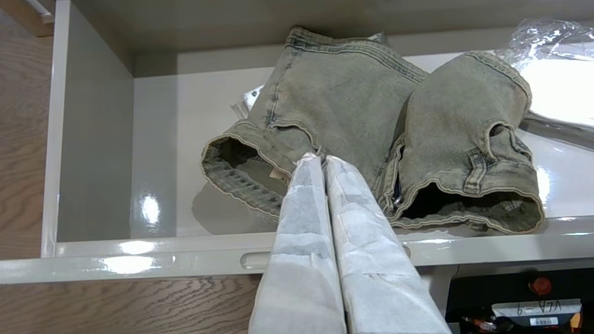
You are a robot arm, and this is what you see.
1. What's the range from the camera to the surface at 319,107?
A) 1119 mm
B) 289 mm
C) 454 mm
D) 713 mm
C
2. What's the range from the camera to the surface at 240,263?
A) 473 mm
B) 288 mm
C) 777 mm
B
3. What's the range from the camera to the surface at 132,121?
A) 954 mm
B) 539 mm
B
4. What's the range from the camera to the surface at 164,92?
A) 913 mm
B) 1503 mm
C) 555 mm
C
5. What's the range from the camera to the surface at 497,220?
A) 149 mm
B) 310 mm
B
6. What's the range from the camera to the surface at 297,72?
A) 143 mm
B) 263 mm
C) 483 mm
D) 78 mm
C
